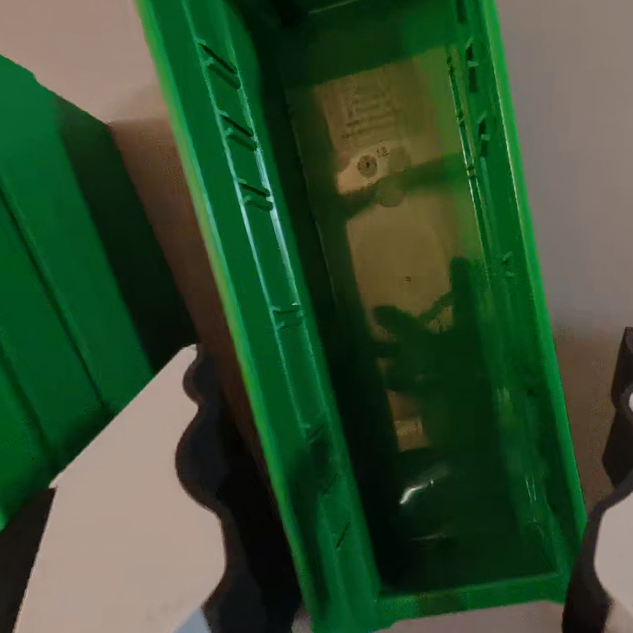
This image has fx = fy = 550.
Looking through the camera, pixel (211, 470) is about 106mm away.
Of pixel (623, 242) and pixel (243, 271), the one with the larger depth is pixel (623, 242).
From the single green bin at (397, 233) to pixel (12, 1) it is 215mm.
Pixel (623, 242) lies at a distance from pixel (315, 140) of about 154mm.
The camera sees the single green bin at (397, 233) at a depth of 275mm.
